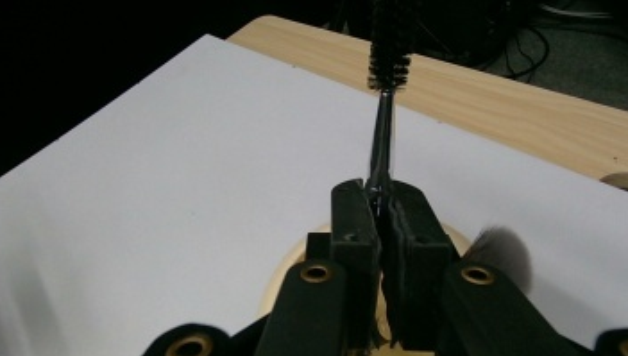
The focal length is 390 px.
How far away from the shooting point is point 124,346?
287mm

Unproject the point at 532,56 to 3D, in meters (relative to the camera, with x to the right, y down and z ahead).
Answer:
(0.773, -0.431, 1.336)

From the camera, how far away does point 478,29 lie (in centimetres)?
129.0

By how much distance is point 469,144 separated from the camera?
1.012 ft

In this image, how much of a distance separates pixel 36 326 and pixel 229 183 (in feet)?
0.63

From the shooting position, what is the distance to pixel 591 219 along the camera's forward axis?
0.783 feet

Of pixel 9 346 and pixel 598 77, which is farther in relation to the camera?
pixel 598 77

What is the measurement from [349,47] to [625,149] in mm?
316

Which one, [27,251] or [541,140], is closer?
[541,140]

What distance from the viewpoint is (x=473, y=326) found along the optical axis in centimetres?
5.7

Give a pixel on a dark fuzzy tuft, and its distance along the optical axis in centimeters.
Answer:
[501,253], 9.5 centimeters

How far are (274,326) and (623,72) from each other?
151.8 centimetres

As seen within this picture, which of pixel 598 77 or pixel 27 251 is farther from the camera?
pixel 598 77

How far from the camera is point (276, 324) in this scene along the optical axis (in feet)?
0.19

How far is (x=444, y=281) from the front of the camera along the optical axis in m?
0.07

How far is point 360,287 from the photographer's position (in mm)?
77

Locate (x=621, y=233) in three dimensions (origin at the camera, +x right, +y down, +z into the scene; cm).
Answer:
(18.9, 3.4, 22.8)

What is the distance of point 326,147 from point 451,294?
0.29m
